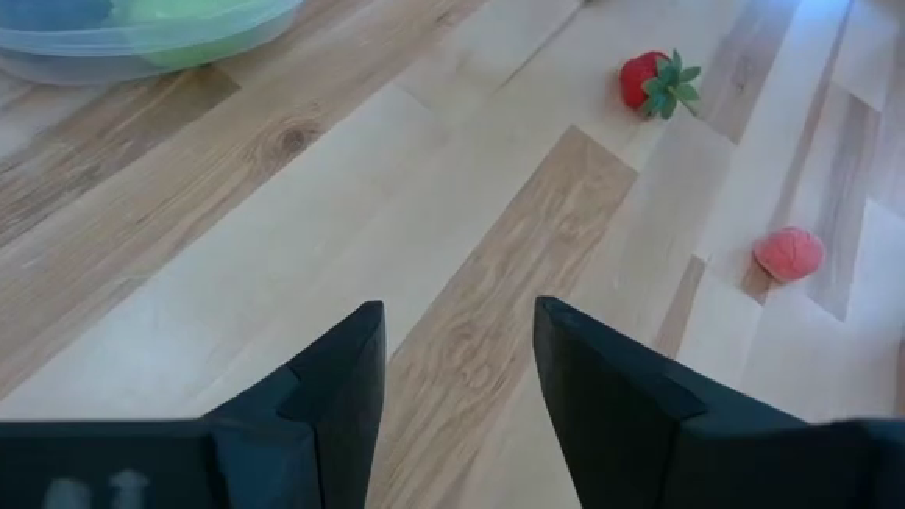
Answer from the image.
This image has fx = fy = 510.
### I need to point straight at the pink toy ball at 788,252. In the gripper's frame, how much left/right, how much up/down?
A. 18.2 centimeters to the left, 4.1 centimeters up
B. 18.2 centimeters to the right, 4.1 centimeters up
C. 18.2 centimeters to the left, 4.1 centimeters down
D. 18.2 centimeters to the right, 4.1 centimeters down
D

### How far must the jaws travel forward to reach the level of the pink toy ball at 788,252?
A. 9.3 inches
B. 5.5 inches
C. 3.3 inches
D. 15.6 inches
B

